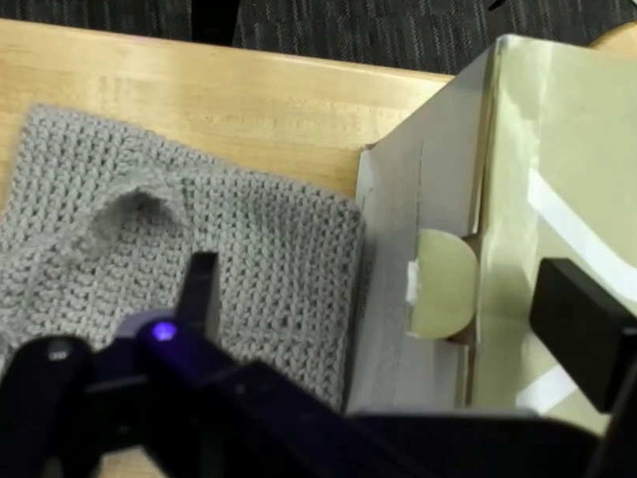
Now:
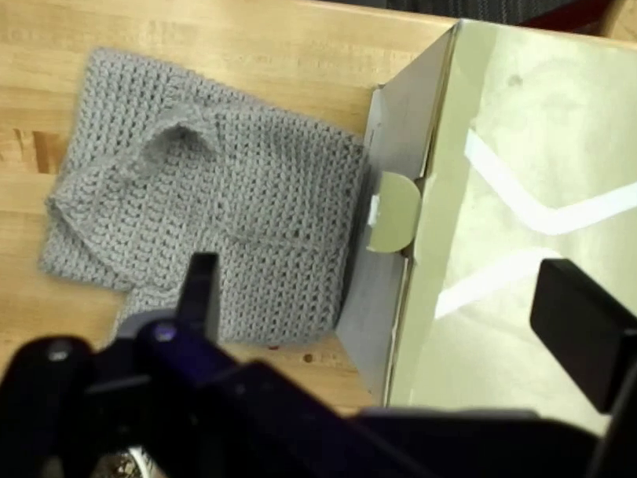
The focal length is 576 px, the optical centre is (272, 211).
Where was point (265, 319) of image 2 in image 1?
hidden
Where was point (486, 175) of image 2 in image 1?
[558, 228]
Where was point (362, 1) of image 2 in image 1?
hidden
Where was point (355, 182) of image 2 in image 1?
[353, 256]
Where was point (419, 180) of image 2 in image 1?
[472, 237]
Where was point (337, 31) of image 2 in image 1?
[317, 88]
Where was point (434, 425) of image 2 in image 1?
on the gripper
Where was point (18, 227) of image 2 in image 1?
out of view
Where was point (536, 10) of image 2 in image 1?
hidden
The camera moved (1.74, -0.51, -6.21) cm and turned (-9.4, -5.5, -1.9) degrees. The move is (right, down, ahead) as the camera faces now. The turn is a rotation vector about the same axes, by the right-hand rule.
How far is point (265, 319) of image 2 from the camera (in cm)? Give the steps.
In image 1: hidden, so can't triangulate
Estimated depth ~ 35.3 cm
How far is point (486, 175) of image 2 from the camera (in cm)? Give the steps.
In image 1: (558, 228)
Lens distortion: small
Without the rotation = (558, 228) rotated by (9.4, 5.5, 1.9) degrees = (634, 142)
Shift in x = 634 - 486 = 148 px
Pixels from centre = 634 - 272 = 362 px
Depth = (focal length * move right - pixels from centre * move ahead) / shift = (576 * 1.74 - 362 * (-6.21)) / 148 = (1002.24 - (-2248.02)) / 148 = 3250.26 / 148 = 22.0 cm
